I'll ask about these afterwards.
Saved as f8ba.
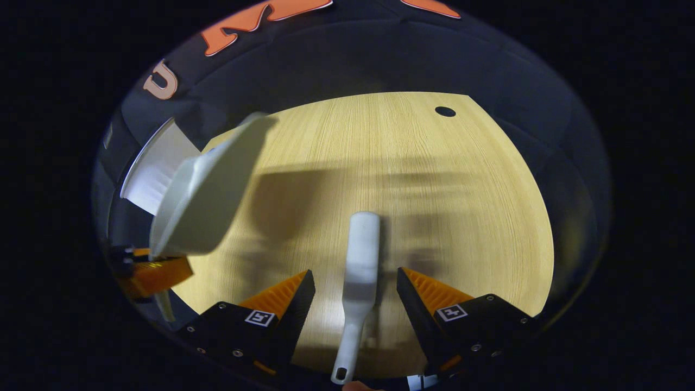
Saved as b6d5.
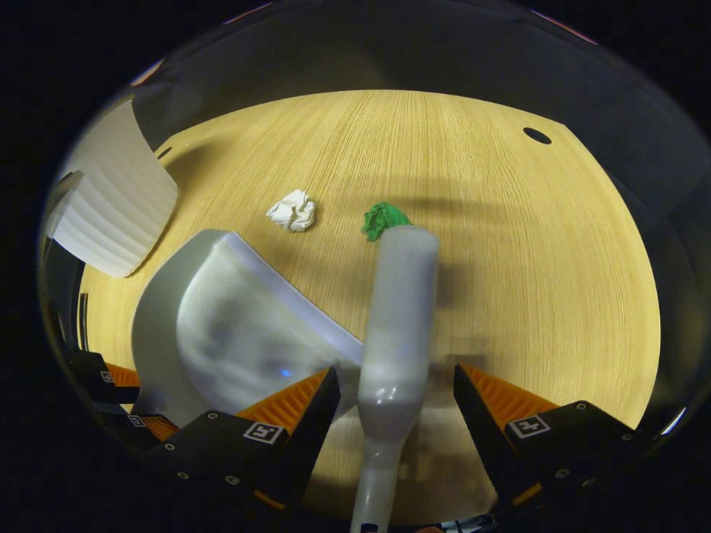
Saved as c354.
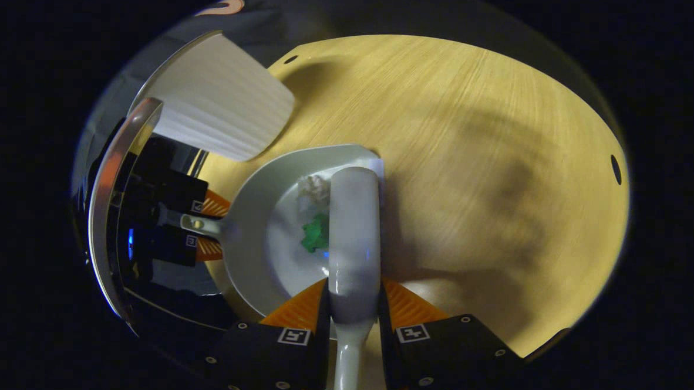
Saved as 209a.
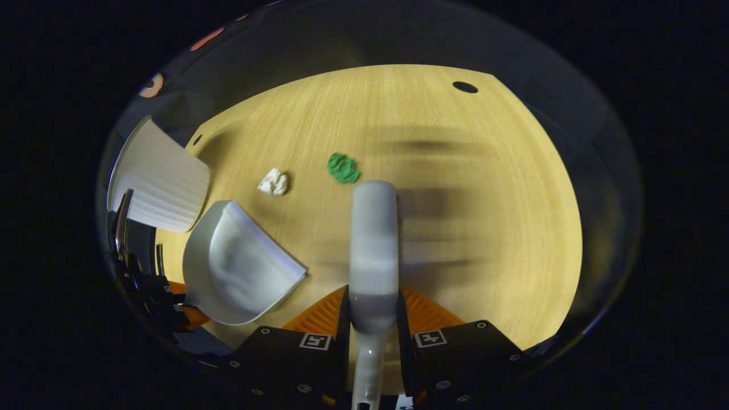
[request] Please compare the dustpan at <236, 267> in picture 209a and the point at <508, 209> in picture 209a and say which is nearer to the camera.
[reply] point at <508, 209> in picture 209a
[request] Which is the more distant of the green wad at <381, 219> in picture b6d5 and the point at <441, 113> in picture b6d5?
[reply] point at <441, 113> in picture b6d5
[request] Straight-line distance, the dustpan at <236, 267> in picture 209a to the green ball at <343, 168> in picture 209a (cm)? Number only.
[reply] 22.7
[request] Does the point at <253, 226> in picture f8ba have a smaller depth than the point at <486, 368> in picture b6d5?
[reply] No
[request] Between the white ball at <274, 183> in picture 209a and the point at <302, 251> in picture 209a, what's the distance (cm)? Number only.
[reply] 10.9
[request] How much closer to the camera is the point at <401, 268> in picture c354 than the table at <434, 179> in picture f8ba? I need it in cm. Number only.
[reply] 10.5
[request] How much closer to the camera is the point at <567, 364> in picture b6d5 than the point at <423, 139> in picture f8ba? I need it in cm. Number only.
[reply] 19.6
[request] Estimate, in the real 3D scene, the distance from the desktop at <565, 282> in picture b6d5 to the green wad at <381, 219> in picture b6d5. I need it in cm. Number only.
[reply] 18.8
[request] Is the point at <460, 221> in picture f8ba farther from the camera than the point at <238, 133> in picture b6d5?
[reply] No
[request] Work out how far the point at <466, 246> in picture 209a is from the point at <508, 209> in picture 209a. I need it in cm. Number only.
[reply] 8.2
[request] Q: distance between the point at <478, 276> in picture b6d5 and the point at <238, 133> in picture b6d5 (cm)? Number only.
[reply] 43.2
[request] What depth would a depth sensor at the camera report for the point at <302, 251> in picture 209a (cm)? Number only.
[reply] 20.2
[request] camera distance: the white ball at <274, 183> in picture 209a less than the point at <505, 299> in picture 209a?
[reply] No
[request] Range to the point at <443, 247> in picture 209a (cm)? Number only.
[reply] 17.9
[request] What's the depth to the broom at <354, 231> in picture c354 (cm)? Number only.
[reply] 12.6
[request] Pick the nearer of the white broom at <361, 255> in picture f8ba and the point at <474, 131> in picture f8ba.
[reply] white broom at <361, 255> in picture f8ba
